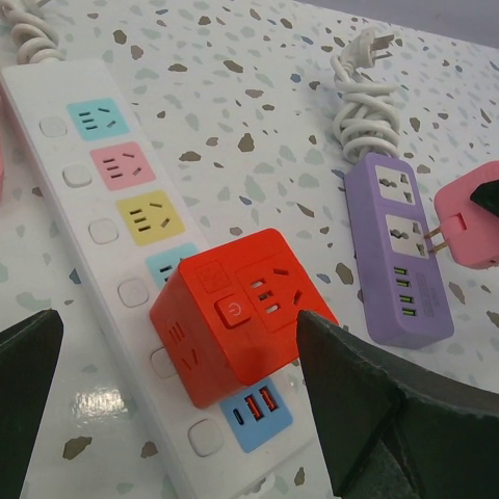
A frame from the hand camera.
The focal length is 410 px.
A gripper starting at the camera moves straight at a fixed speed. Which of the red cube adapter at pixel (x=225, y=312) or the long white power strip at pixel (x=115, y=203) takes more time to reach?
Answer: The long white power strip
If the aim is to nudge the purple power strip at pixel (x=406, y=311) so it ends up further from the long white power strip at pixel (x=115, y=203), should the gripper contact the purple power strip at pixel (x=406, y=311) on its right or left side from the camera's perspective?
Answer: Left
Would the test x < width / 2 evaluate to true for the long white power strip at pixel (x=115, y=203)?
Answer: Yes
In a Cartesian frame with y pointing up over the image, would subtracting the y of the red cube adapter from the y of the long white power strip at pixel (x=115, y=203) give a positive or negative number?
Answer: Positive
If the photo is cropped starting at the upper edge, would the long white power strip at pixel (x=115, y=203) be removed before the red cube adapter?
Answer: Yes
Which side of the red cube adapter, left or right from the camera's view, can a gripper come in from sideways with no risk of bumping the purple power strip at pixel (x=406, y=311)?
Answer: Left
